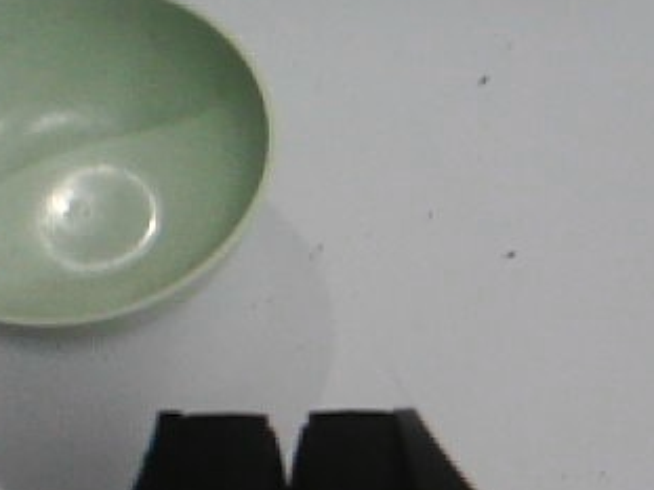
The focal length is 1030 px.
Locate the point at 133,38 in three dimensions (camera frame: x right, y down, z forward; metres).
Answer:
(-0.072, -0.076, 0.378)

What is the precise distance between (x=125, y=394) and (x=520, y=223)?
0.522 feet

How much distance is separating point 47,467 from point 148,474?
9.94 inches

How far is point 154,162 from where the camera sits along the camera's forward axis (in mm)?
393

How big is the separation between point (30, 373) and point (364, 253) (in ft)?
0.414

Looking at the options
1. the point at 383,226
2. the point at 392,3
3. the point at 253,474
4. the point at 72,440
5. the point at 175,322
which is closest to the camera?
the point at 253,474

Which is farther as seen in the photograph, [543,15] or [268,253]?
[543,15]

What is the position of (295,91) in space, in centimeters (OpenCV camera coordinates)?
(-1.3, -6.2, 41.5)

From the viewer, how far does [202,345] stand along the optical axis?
1.182ft

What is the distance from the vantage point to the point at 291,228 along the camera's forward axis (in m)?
0.385

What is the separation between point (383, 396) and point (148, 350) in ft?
0.272

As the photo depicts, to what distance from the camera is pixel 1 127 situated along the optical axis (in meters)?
0.395

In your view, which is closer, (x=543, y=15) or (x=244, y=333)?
(x=244, y=333)

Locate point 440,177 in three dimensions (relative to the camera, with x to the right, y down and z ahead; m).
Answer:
(0.044, -0.026, 0.401)

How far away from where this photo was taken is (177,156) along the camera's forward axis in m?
0.389

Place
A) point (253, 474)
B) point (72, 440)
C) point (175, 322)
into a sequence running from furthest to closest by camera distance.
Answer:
point (175, 322), point (72, 440), point (253, 474)

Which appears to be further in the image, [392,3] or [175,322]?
[392,3]

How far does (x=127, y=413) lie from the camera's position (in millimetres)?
347

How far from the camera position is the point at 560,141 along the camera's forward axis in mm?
414

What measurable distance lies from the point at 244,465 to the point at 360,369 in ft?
0.853

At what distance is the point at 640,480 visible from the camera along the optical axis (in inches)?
13.82

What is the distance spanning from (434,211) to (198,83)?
0.101m

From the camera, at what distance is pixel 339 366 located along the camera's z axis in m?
0.361
